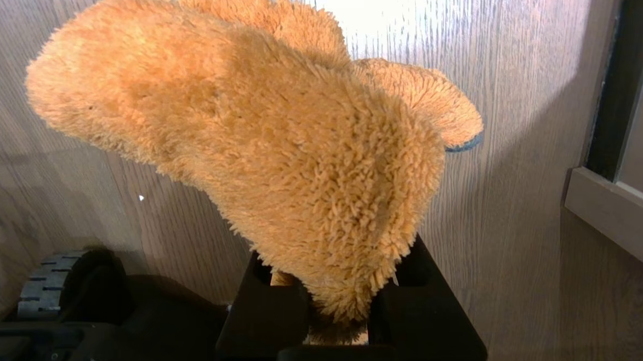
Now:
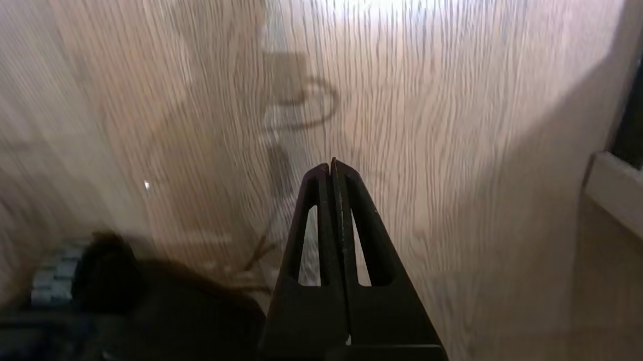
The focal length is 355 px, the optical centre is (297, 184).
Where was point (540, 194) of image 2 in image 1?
[523, 208]
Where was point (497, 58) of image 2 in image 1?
[475, 78]
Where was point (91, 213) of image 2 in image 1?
[84, 227]
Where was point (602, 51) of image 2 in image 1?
[569, 72]
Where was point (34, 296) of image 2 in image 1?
[21, 307]
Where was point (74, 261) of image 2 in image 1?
[64, 271]
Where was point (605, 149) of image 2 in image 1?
[581, 164]
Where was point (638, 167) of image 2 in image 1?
[611, 180]
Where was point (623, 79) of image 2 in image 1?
[591, 98]
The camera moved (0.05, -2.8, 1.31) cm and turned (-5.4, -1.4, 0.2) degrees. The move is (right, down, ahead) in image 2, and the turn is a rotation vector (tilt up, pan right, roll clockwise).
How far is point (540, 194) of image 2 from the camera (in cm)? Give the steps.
In image 1: (523, 208)
Lens distortion: small
Corrected for the turn = (523, 208) rotated by (5.4, 1.4, -0.2) degrees = (535, 174)
Disparity in y = 174 - 194 = -20 px
Pixels from centre = 174 - 184 = -10 px
Depth = (focal length * move down - pixels from centre * move ahead) / disparity = (355 * (-2.8) - (-10) * 1.31) / (-20) = (-994 - (-13.1)) / (-20) = -980.9 / (-20) = 49.0 cm
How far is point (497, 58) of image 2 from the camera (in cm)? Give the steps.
In image 1: (475, 78)
Lens distortion: small
Corrected for the turn = (475, 78) rotated by (5.4, 1.4, -0.2) degrees = (492, 38)
Disparity in y = 38 - 58 = -20 px
Pixels from centre = 38 - 184 = -146 px
Depth = (focal length * move down - pixels from centre * move ahead) / disparity = (355 * (-2.8) - (-146) * 1.31) / (-20) = (-994 - (-191.26)) / (-20) = -802.74 / (-20) = 40.1 cm
